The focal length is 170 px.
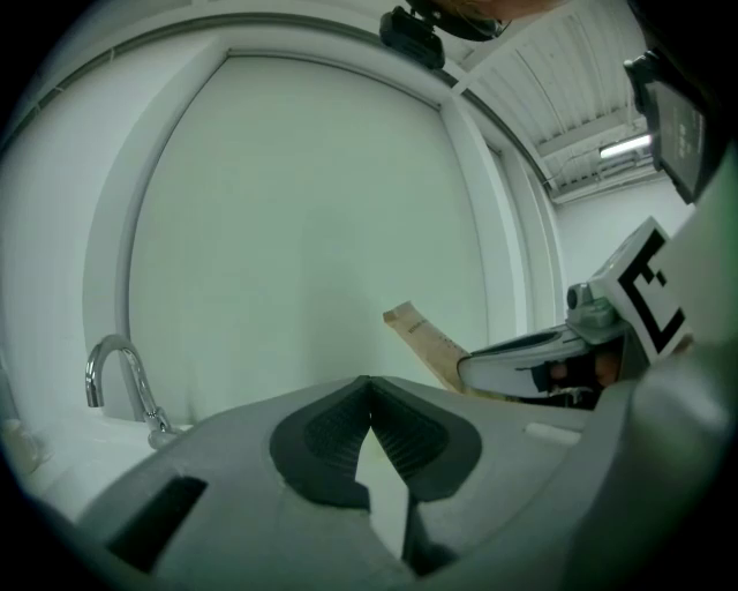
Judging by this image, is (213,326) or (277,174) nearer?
(213,326)

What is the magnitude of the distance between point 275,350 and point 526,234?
2204mm

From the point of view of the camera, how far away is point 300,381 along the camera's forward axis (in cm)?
45.3

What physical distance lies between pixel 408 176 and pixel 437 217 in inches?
9.39

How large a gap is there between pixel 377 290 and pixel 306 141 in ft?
2.04

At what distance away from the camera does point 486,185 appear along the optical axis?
0.84 m

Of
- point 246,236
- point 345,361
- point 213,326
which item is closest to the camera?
point 213,326

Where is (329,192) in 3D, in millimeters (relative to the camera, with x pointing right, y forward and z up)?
(-136, 533, 347)

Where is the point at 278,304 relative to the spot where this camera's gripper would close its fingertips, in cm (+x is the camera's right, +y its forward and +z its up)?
(-25.8, 33.6, 2.6)

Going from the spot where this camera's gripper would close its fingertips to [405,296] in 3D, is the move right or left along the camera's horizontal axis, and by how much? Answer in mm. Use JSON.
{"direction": "right", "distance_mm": 126}

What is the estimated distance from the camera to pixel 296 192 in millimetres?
485

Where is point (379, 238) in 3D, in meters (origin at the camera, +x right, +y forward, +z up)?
(0.038, 0.607, 0.201)

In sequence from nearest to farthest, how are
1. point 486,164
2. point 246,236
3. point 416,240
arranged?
point 246,236 < point 416,240 < point 486,164

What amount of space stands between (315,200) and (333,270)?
242 mm

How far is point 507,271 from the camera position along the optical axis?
80.7 cm

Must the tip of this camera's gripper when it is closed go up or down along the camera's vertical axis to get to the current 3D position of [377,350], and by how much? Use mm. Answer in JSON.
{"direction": "down", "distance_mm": 137}

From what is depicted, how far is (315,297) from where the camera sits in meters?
0.49

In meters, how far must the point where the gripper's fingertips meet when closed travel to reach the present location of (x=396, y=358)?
0.53

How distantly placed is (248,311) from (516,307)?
1.18 m

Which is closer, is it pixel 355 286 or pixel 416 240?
pixel 355 286

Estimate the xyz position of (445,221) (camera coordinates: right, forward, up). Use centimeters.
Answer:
(38.2, 79.3, 36.7)

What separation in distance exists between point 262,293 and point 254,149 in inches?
19.58

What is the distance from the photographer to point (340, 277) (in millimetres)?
532

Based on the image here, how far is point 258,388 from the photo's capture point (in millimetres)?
399

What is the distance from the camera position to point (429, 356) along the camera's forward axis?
0.527ft

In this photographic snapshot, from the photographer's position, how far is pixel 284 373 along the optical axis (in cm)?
43.6
